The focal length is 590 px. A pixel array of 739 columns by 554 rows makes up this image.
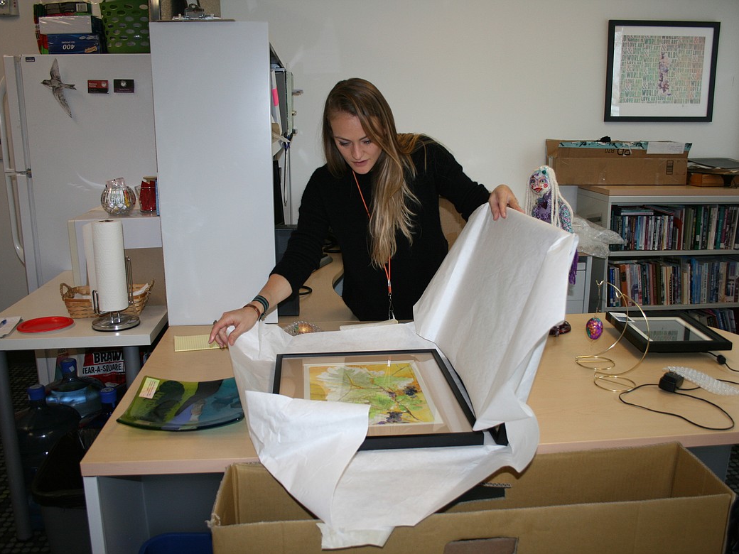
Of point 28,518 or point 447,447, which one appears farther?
point 28,518

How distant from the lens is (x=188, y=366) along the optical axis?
1.44m

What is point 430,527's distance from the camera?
2.82 feet

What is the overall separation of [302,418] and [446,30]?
2833mm

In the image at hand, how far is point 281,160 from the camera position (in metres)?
3.20

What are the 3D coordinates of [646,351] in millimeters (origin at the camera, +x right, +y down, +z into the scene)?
(673, 182, 1427)

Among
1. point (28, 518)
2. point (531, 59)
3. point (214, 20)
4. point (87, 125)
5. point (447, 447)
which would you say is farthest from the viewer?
point (531, 59)

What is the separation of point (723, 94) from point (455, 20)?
167 cm

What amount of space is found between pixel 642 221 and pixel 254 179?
2.38m

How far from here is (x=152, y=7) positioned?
5.29ft

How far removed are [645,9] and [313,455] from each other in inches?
134

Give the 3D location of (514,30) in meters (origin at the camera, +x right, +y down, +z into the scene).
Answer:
(0.80, -1.36, 3.26)

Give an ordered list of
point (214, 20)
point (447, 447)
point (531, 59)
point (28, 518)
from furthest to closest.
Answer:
point (531, 59)
point (28, 518)
point (214, 20)
point (447, 447)

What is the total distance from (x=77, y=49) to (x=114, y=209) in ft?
3.72

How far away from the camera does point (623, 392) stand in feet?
4.11

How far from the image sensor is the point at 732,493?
2.86ft

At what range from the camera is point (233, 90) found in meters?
1.62

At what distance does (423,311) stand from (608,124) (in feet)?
8.55

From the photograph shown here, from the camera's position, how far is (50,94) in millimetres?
2751

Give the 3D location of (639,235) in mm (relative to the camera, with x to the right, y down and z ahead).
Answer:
(1484, -228, 3231)

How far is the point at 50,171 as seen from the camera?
2806 millimetres

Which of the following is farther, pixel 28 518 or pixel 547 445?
pixel 28 518
